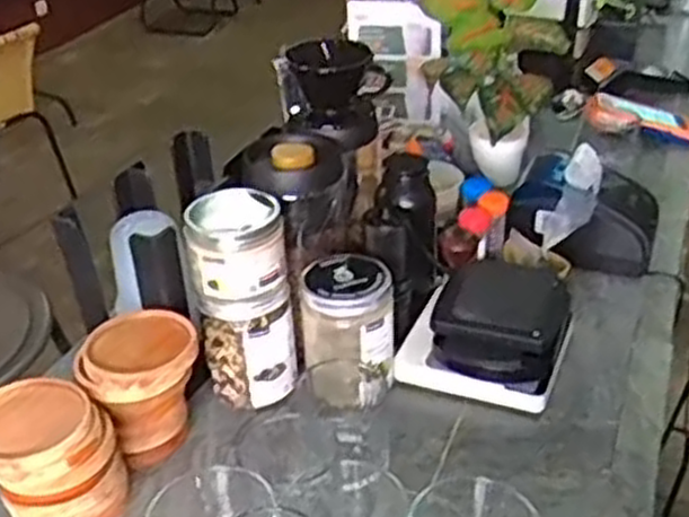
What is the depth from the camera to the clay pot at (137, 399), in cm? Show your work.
Opposite edges: (139, 311), (138, 468)
Real span across the view ≈ 14.8 cm
Apparent span = √((139 - 138)² + (468 - 311)²) = 157 px
Focal length ≈ 860 px
Distance = focal length × real span / apparent span = 860 × 14.8 / 157 = 81.1 cm
